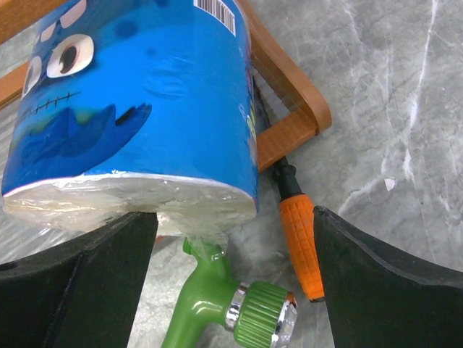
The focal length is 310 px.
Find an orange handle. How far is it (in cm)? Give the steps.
Position in the image: (296, 206)
Edge pixels: (295, 195), (307, 297)
Size in the image = √((307 − 295)² + (297 − 195)²) = 103 px
Actual size ≈ 6.1 cm
Distance = focal length × actual size / size in the image = 310 × 6.1 / 103 = 18.4 cm
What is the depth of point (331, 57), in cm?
24.5
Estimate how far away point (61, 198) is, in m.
0.109
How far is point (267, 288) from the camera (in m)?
0.181
